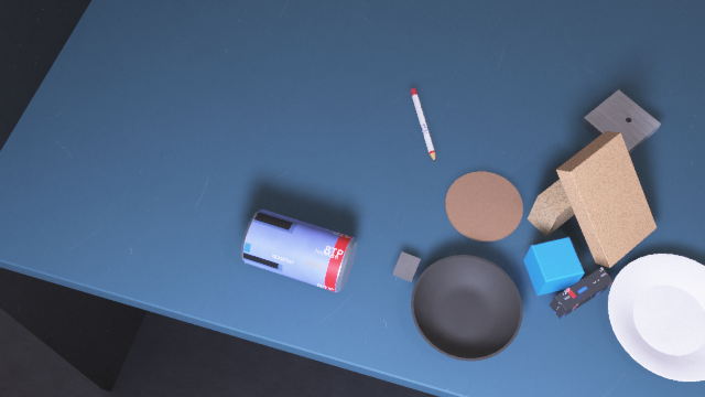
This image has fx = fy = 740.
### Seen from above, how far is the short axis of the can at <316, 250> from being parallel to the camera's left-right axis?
71°

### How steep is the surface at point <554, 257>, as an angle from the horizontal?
0°

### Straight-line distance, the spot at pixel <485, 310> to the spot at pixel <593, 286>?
12.5 centimeters

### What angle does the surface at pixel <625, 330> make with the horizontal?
26°

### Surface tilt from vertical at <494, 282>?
42°

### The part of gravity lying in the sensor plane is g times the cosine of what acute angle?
62°

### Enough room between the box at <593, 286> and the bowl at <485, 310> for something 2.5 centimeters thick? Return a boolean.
true

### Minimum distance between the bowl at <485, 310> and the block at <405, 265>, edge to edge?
1.6 centimeters

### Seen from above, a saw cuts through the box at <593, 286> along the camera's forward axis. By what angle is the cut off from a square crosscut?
32°

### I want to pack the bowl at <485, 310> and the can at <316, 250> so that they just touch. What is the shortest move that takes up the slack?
7.8 centimeters

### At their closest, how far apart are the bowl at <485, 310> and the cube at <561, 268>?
2.9 centimeters

